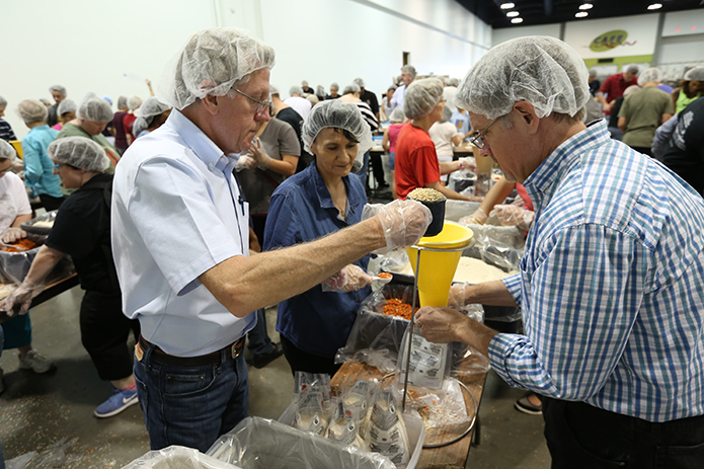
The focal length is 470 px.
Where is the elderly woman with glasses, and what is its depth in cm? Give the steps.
Pixel: (319, 219)
Edge pixels: (311, 371), (333, 99)
Size in pixels = sqrt((333 - 311)^2 + (371 - 99)^2) = 273 px
True size: about 92.3 cm
Depth = focal length * true size / size in pixels = 470 * 92.3 / 273 = 158.9 cm
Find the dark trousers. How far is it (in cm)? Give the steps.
Pixel: (107, 334)
Edge pixels: (97, 292), (118, 379)
Size in pixels = sqrt((118 - 97)^2 + (379 - 292)^2) = 89 px
True size: about 44.3 cm
Depth = focal length * true size / size in pixels = 470 * 44.3 / 89 = 233.9 cm
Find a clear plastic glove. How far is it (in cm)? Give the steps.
Pixel: (400, 222)
Edge pixels: (362, 217), (429, 225)
Size in pixels = sqrt((429 - 362)^2 + (225 - 217)^2) = 67 px
True size: about 15.7 cm
Depth = focal length * true size / size in pixels = 470 * 15.7 / 67 = 110.1 cm
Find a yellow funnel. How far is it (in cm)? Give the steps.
Pixel: (439, 262)
Edge pixels: (421, 306), (454, 223)
Size in pixels = sqrt((454 - 421)^2 + (306 - 223)^2) = 89 px
True size: about 22.3 cm
Depth = focal length * true size / size in pixels = 470 * 22.3 / 89 = 117.8 cm
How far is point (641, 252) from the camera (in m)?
0.864
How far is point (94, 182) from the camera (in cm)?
212.1
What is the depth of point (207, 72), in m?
1.087
